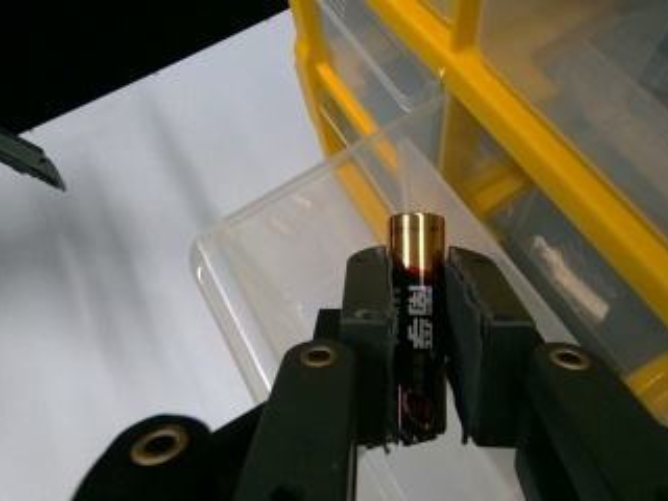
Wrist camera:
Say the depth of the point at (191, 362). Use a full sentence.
Looking through the camera, the point at (191, 362) is about 33.3 cm away.
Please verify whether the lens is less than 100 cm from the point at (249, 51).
Yes
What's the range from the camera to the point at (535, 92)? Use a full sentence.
The estimated depth of the point at (535, 92) from the camera is 11.5 cm.
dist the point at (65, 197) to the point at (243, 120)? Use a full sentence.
A straight line from the point at (65, 197) to the point at (243, 120) would be 16.6 cm long.
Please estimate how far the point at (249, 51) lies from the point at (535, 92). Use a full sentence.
The estimated distance from the point at (535, 92) to the point at (249, 51) is 39.8 cm.
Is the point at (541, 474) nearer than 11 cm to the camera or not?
Yes
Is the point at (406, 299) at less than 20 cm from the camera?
Yes
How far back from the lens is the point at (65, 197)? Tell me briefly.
The camera depth at the point at (65, 197) is 41.1 cm.
